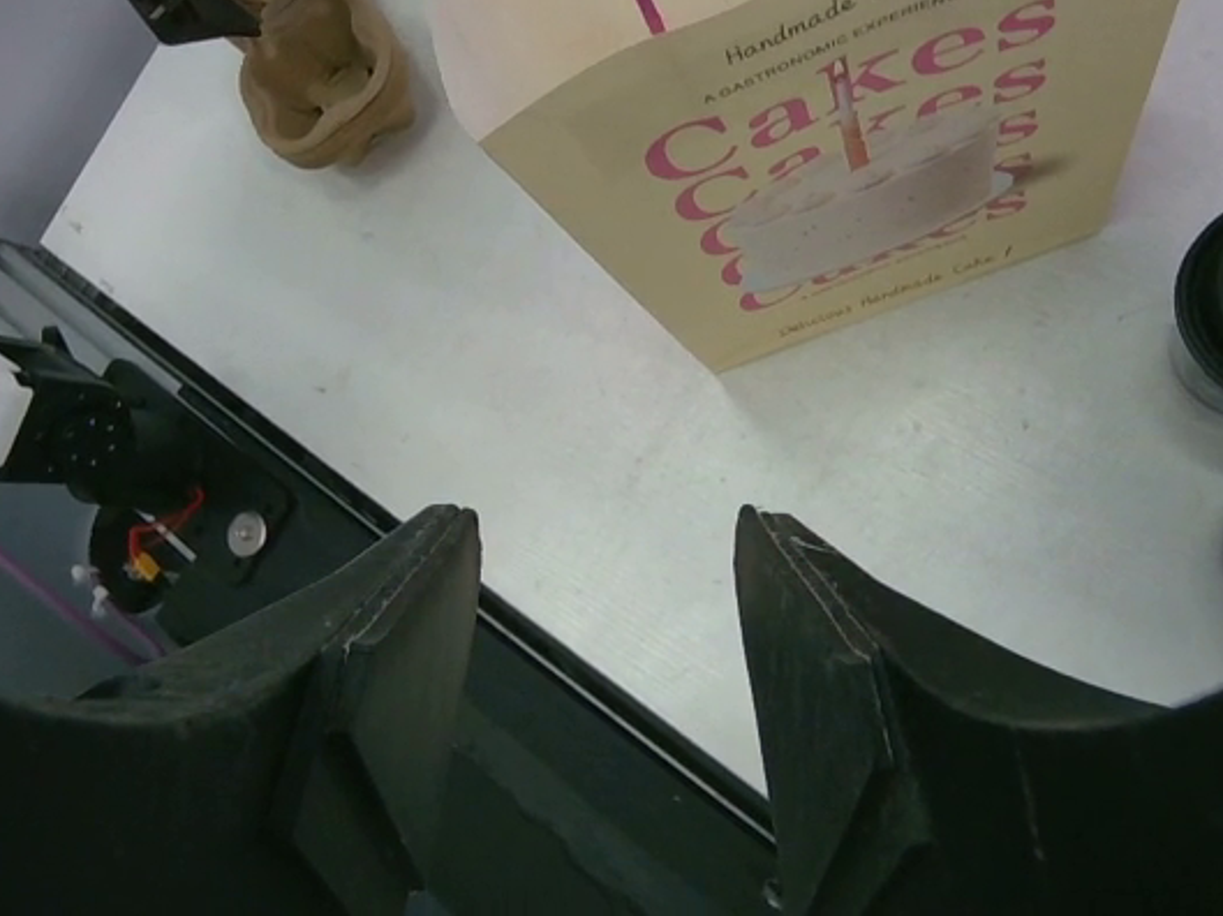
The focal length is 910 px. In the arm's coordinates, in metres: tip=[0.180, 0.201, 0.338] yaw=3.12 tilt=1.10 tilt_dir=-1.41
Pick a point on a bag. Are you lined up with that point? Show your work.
Bag: at (814, 61)
Spot straight below the gripper: (829, 521)
Gap right in the image ≈ 0.027 m
Gap up in the image ≈ 0.130 m
Image right, in the arm's axes = (cos(yaw), sin(yaw)) = (cos(3.12), sin(3.12)) = (-1.000, 0.022)
Image up, in the arm's axes = (-sin(yaw), cos(yaw)) = (-0.022, -1.000)
Move = gap right × image right + gap up × image up = 0.027 × (-1.000, 0.022) + 0.130 × (-0.022, -1.000) = (-0.030, -0.129) m
Goal = tip + move = (0.180, 0.201) + (-0.030, -0.129) = (0.150, 0.072) m
Distance to move = √((-0.030)² + (-0.129)²) = 0.132 m
Lined up (within 0.02 m)? 0.132 ≥ 0.02, so no
